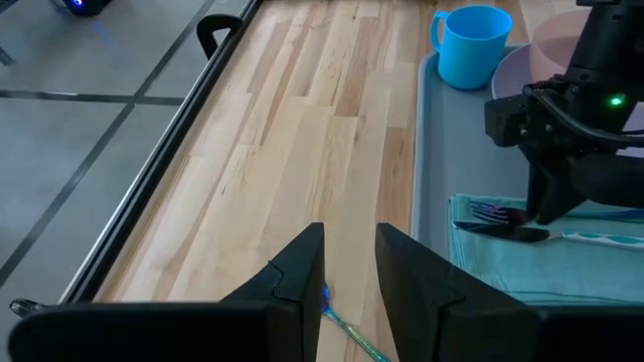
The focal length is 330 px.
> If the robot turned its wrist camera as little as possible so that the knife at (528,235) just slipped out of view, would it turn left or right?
left
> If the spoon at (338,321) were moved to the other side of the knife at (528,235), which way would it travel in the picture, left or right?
right
